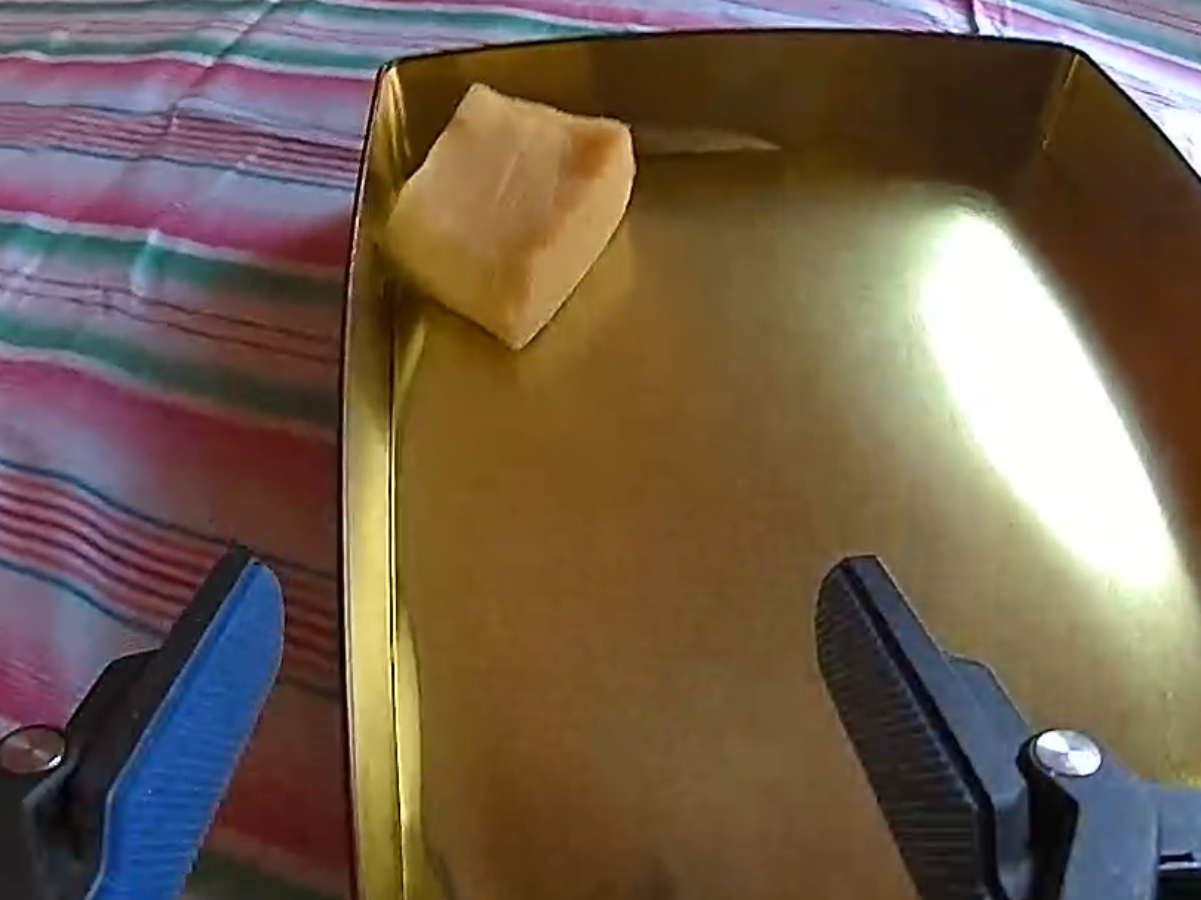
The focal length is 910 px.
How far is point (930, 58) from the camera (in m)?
0.31
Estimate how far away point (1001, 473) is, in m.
0.24
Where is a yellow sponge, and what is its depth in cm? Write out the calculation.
Pixel: (513, 203)
Endpoints: (445, 304), (573, 115)
Apparent span = sqrt((573 - 445)^2 + (304 - 115)^2) = 228 px
Real span: about 6.9 cm
Depth = focal length * real span / apparent span = 910 * 6.9 / 228 = 27.5 cm
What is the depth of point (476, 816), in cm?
17.9
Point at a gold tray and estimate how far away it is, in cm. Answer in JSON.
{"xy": [918, 297], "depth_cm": 28.5}
